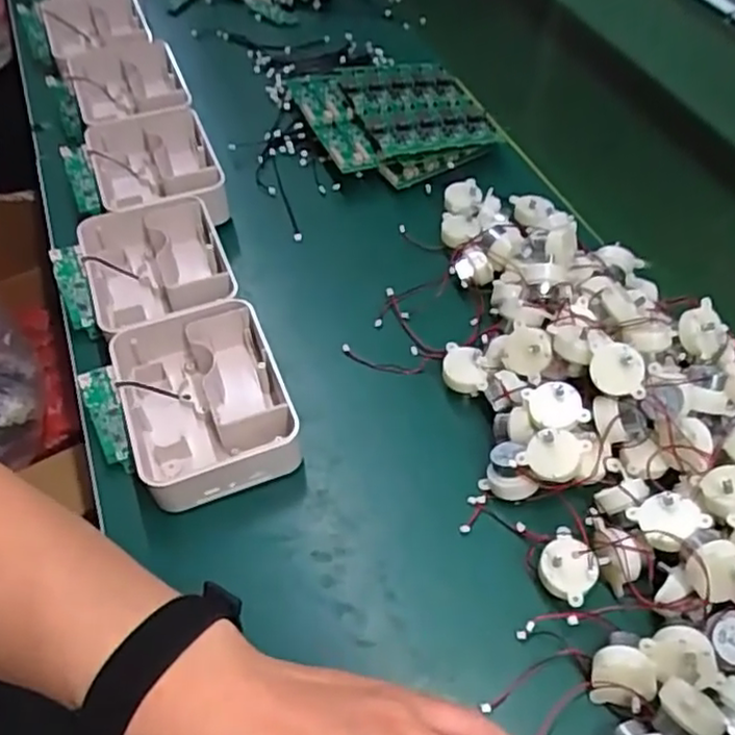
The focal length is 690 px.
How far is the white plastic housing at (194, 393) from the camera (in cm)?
46.2
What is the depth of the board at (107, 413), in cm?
44.9
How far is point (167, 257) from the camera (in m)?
0.510
